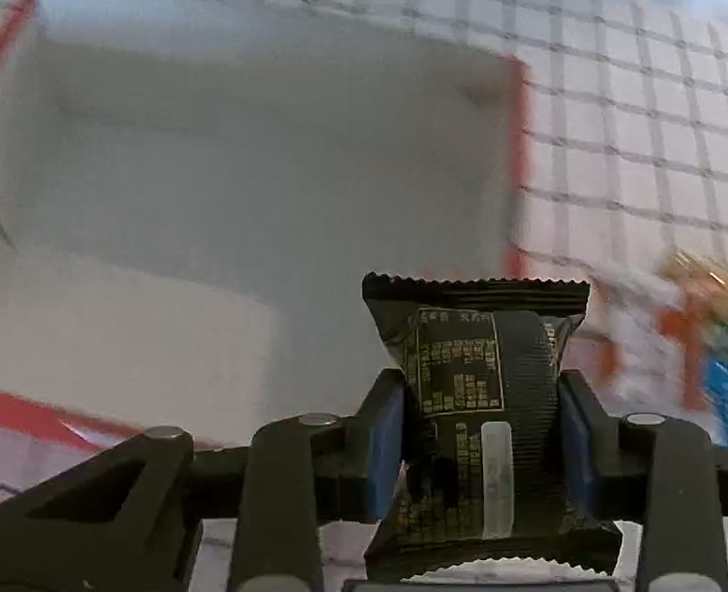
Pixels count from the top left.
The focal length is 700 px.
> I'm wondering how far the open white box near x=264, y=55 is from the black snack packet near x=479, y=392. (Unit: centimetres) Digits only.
27.2
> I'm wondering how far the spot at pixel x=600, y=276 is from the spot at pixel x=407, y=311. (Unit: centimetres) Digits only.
27.0
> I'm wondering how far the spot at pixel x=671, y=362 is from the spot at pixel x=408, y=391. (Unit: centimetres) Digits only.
25.0
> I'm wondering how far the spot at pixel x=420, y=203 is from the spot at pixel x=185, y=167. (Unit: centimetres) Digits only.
13.8
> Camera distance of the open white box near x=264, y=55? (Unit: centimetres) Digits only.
34.7
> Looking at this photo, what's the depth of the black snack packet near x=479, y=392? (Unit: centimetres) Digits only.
12.6
